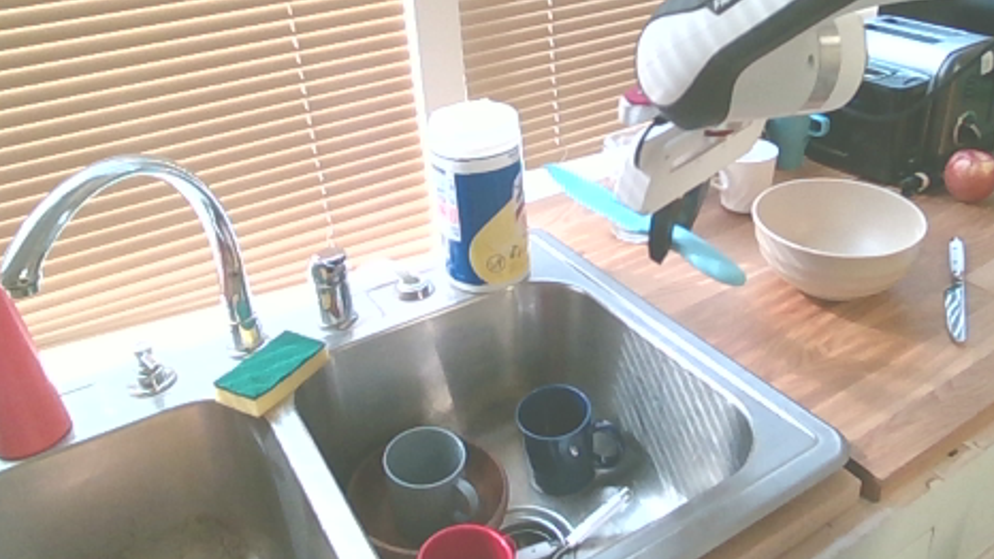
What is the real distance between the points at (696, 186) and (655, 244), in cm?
7.5
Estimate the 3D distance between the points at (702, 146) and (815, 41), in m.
0.190
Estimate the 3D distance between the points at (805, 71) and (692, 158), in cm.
17.9
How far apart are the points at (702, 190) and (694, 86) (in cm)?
27.6
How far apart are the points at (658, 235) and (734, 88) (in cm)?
29.1
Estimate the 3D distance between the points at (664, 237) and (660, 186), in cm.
11.1
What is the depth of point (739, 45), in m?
0.552
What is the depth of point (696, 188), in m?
0.837
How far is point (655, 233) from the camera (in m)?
0.856
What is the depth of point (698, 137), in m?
0.764
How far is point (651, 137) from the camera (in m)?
0.730
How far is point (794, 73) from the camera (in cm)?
61.4
